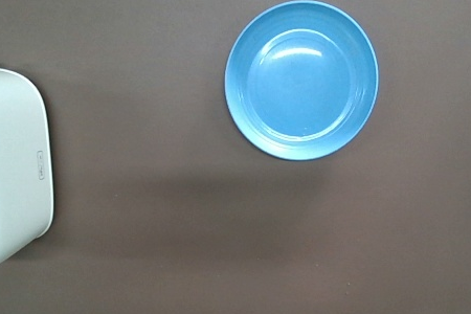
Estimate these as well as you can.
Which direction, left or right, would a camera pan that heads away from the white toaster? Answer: Right.
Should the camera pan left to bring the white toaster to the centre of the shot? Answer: Yes.
